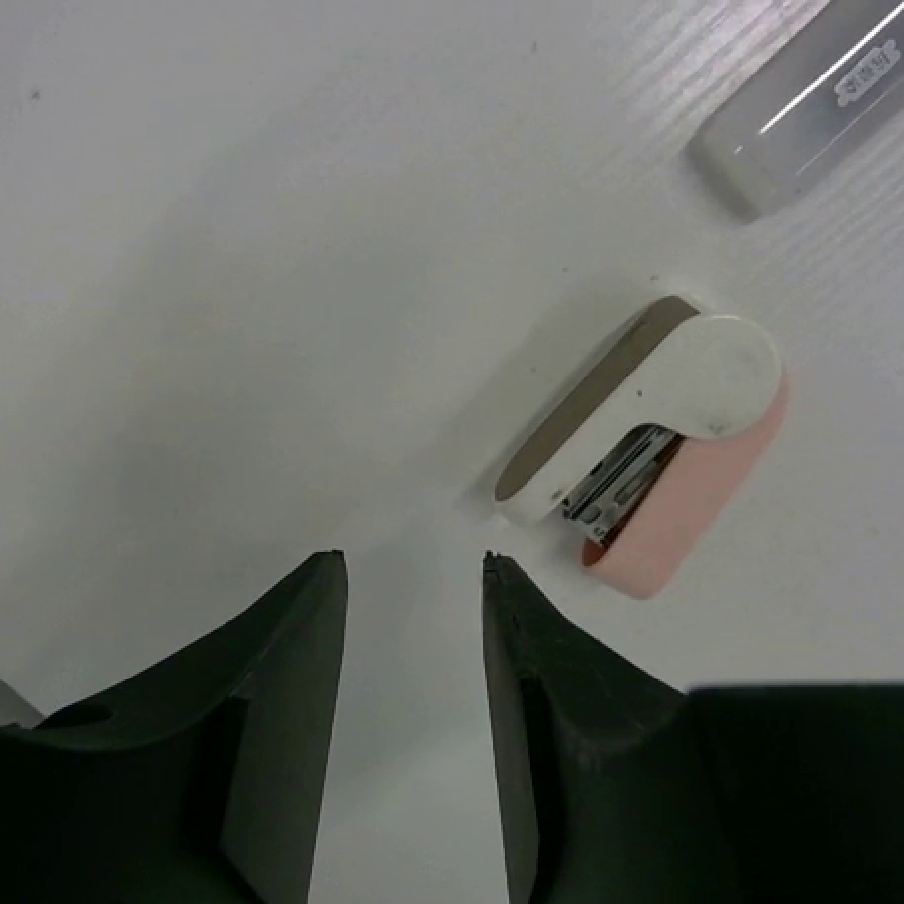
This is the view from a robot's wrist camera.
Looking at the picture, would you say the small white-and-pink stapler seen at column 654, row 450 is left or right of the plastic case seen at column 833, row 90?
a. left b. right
a
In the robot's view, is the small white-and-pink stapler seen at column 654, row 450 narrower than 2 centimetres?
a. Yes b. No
b
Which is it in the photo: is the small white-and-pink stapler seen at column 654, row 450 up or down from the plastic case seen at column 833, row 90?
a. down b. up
a
